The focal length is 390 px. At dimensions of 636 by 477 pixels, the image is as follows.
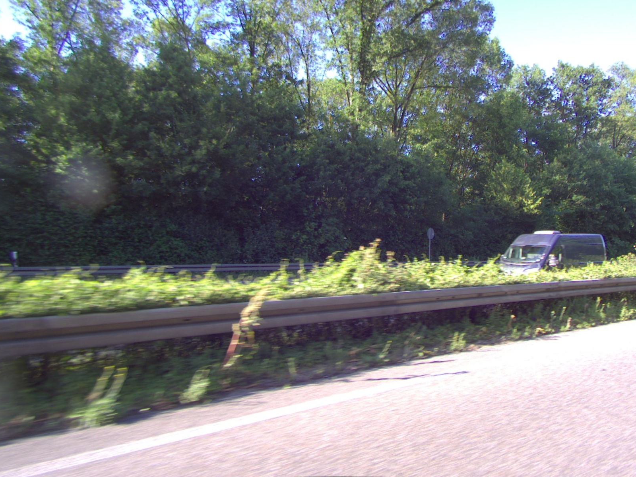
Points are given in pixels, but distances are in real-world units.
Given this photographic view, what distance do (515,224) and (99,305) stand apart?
35.4m

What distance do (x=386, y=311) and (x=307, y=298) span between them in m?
1.33

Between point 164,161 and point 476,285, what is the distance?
17267 mm

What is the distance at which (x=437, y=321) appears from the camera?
6258 millimetres

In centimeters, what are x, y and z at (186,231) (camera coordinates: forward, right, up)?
(2070, -677, 33)

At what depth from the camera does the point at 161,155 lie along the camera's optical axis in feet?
63.8

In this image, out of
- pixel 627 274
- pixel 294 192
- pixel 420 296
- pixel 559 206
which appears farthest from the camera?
pixel 559 206

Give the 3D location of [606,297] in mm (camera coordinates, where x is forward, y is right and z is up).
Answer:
(8419, 6505, -1280)

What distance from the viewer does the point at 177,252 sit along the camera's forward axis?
66.3 ft

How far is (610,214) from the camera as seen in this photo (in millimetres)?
38539

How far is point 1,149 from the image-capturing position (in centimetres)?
1917

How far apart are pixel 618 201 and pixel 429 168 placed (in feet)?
82.5

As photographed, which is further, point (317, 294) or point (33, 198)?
point (33, 198)

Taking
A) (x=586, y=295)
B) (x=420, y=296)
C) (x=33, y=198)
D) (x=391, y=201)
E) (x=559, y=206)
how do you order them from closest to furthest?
(x=420, y=296) < (x=586, y=295) < (x=33, y=198) < (x=391, y=201) < (x=559, y=206)

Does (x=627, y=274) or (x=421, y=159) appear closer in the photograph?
(x=627, y=274)

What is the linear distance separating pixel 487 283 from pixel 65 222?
1809 cm

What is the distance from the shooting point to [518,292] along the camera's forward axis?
6.83m

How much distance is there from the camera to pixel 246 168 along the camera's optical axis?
21465 millimetres

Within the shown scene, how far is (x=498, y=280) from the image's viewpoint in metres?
6.55

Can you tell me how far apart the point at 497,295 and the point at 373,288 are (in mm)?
2661

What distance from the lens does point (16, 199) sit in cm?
1761

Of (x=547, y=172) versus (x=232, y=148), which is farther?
(x=547, y=172)

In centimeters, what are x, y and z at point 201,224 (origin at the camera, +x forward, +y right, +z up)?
(2108, -612, 71)
